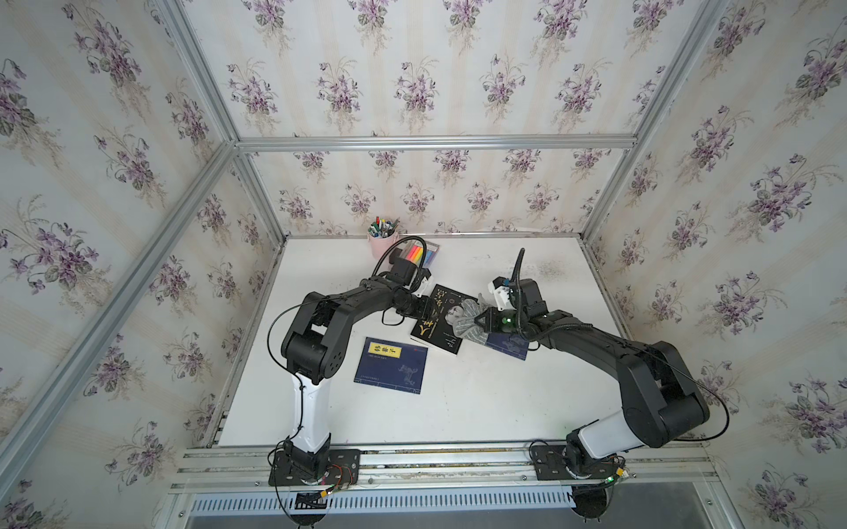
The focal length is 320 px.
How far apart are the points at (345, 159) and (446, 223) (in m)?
0.44
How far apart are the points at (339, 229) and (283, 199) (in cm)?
22.1
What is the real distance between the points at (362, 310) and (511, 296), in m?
0.35
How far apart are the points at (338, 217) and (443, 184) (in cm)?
41.7
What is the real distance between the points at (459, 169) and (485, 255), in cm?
32.2
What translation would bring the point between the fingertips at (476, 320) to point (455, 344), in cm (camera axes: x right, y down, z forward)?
-5.8, 7.6, 2.4
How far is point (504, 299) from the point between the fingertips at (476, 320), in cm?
11.1
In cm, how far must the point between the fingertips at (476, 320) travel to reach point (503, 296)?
11.5
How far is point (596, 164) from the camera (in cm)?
106.0
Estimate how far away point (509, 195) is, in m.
1.18
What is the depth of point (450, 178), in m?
1.11
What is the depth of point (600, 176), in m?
1.08
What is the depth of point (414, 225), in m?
1.26
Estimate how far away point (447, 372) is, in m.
0.90
